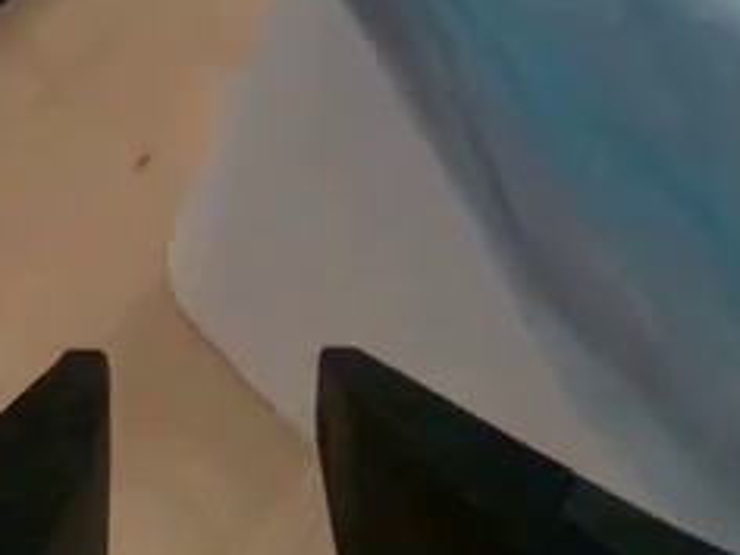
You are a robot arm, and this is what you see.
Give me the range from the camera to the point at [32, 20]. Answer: 411 millimeters
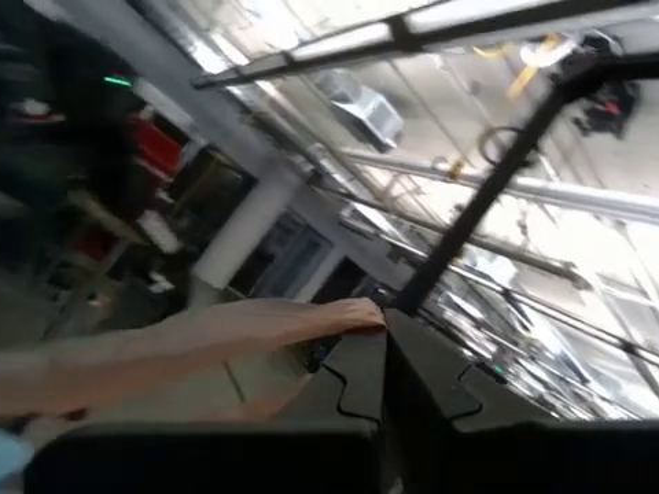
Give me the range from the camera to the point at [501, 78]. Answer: 2875 millimeters
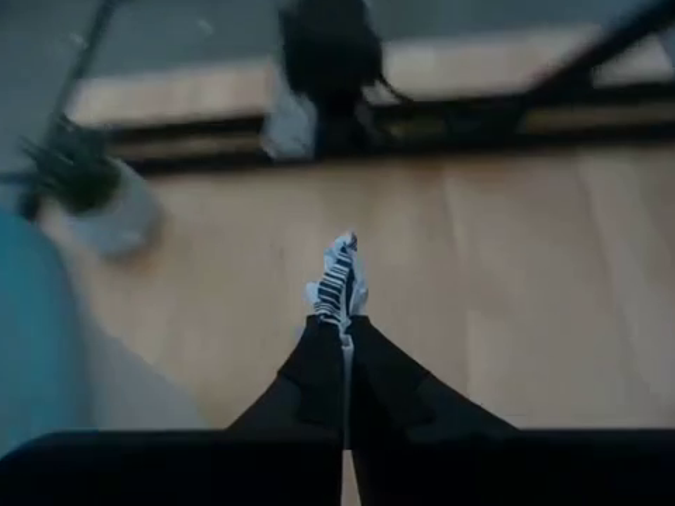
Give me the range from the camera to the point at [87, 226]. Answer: 435 millimeters
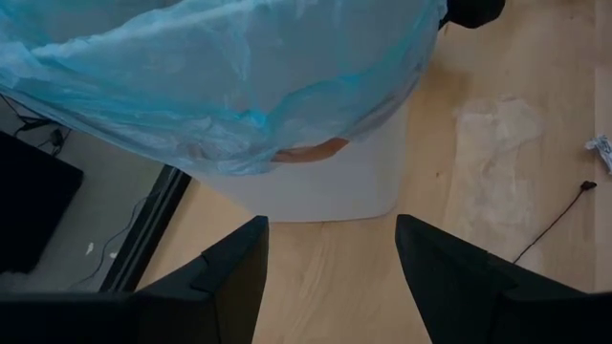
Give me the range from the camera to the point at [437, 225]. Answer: 330 millimeters
